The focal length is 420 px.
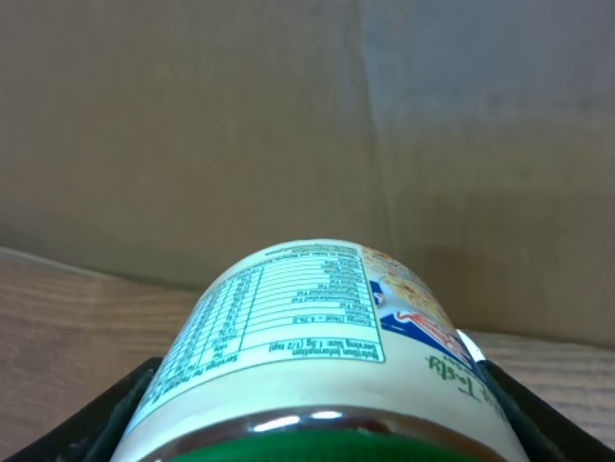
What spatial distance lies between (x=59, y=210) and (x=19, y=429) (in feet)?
0.48

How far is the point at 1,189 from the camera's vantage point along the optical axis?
0.33 m

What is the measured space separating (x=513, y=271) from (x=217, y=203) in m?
0.16

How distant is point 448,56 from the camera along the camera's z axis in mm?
140

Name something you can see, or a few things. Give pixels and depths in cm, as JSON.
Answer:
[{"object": "jar", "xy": [308, 320], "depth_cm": 7.0}]

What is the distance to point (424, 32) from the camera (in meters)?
0.14

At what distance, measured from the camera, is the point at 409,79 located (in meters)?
0.15

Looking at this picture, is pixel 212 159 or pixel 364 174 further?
pixel 212 159

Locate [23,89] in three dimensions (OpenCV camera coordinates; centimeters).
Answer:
(-15.4, -7.7, 23.4)

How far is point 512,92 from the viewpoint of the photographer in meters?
0.14

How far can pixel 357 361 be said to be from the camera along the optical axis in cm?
6.1

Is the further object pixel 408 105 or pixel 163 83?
pixel 163 83

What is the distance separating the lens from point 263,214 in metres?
0.23

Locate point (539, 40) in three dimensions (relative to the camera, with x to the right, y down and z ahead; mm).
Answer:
(73, -60, 127)

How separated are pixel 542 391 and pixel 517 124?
0.13 m

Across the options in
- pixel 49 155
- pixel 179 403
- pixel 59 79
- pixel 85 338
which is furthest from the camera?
pixel 85 338

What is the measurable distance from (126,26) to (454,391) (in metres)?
0.19

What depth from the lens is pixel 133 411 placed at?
7.1 cm
